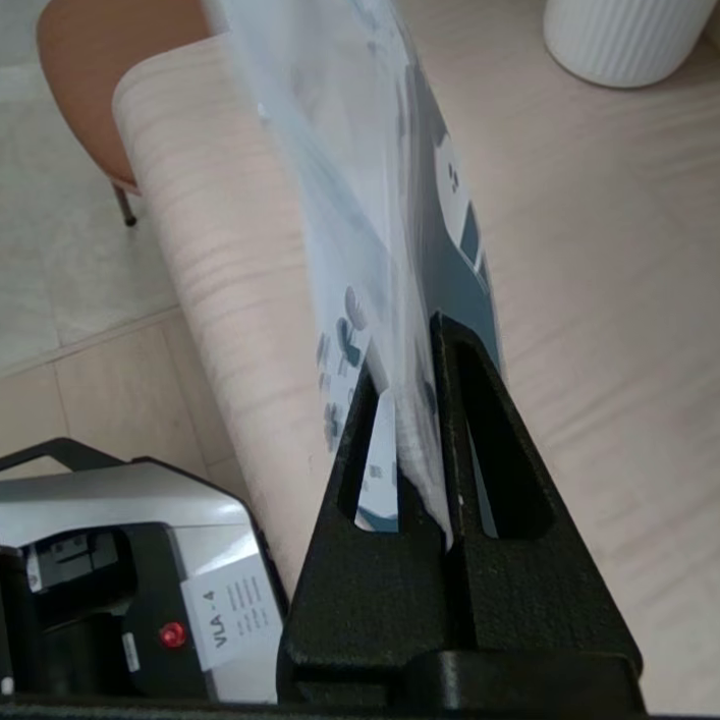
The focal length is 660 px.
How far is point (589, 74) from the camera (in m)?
0.387
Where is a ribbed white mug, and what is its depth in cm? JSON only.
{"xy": [623, 31], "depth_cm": 36.9}
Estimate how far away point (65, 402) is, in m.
1.170
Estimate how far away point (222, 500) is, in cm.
80.6
